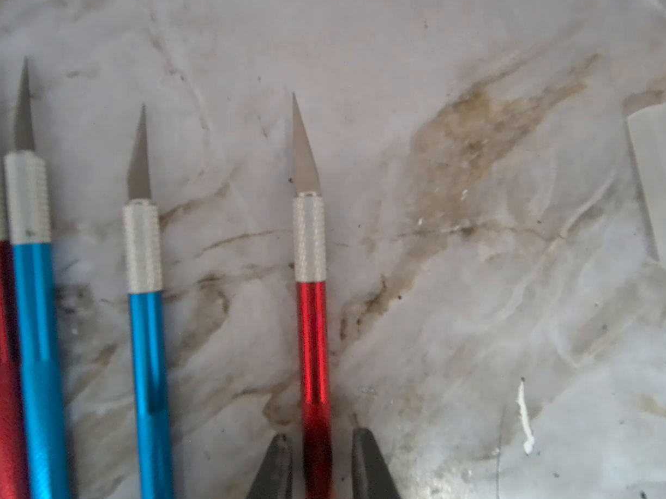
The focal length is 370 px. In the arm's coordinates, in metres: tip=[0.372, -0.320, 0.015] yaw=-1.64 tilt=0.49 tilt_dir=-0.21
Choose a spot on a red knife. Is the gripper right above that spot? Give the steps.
Red knife: pixel (311, 346)
Where the gripper would land: (316, 452)
Gap right in the picture ≈ -0.002 m
Gap up in the picture ≈ 0.026 m
Picture right, in the arm's axes = (cos(yaw), sin(yaw)) = (cos(-1.64), sin(-1.64)) = (-0.069, -0.998)
Picture up, in the arm's axes = (-sin(yaw), cos(yaw)) = (0.998, -0.069)
Move = gap right * picture right + gap up * picture up = -0.002 * (-0.069, -0.998) + 0.026 * (0.998, -0.069) = (0.026, 0.000) m
Goal = tip + move = (0.372, -0.320) + (0.026, 0.000) = (0.398, -0.320) m
Distance to move = sqrt(0.026^2 + 0.000^2) = 0.026 m
Lined up (within 0.02 m)? 0.026 >= 0.02, so no
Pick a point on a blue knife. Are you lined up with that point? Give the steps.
Blue knife: pixel (147, 358)
Where the gripper would land: (316, 452)
Gap right in the picture ≈ -0.042 m
Gap up in the picture ≈ 0.024 m
Picture right, in the arm's axes = (cos(yaw), sin(yaw)) = (cos(-1.64), sin(-1.64)) = (-0.069, -0.998)
Picture up, in the arm's axes = (-sin(yaw), cos(yaw)) = (0.998, -0.069)
Move = gap right * picture right + gap up * picture up = -0.042 * (-0.069, -0.998) + 0.024 * (0.998, -0.069) = (0.027, 0.040) m
Goal = tip + move = (0.372, -0.320) + (0.027, 0.040) = (0.399, -0.280) m
Distance to move = sqrt(0.027^2 + 0.040^2) = 0.048 m
Lined up (within 0.02 m)? 0.048 >= 0.02, so no
